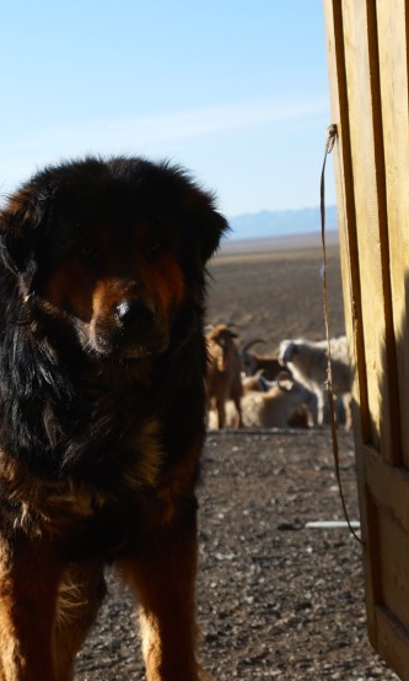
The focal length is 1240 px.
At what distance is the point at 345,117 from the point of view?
4.56 m

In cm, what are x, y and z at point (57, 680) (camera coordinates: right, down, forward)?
(-55, 126, 470)

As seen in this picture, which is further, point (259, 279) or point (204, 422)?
point (259, 279)

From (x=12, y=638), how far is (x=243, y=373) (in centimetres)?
1913

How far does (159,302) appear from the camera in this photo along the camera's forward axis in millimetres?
3975

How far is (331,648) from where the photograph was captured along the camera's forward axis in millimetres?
7187

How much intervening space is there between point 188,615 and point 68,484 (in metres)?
0.63

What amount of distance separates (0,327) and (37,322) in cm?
23

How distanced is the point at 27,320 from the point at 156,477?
67cm

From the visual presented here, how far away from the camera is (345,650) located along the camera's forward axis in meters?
7.16

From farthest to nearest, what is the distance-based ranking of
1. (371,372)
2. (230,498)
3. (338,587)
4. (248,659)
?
(230,498), (338,587), (248,659), (371,372)

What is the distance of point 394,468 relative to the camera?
426cm

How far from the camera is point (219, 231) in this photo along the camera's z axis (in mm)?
4402

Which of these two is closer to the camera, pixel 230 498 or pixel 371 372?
pixel 371 372

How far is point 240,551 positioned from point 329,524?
1113 millimetres

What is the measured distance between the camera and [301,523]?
10.5 m

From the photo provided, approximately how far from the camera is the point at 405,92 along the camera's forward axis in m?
3.68

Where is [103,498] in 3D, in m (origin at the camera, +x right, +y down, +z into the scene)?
(-0.32, 0.51, 4.03)

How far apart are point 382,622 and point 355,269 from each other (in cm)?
129

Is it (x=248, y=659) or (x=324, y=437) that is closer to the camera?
(x=248, y=659)

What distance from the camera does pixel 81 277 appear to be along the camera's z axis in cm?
398

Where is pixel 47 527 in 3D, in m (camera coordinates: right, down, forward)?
(-0.51, 0.60, 4.02)

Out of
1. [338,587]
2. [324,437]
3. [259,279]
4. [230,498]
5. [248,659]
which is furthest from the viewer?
[259,279]
